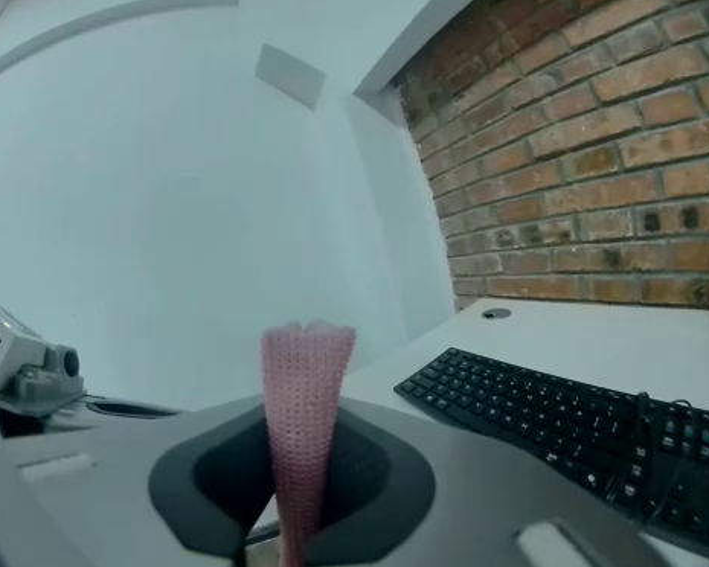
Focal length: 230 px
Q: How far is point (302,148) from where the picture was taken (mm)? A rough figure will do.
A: 640 millimetres
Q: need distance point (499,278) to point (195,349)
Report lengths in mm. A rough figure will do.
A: 808 millimetres
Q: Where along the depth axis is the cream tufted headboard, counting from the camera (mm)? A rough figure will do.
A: No cream tufted headboard in view, so I can't say.
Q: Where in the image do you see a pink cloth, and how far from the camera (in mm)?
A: (307,372), 70 millimetres
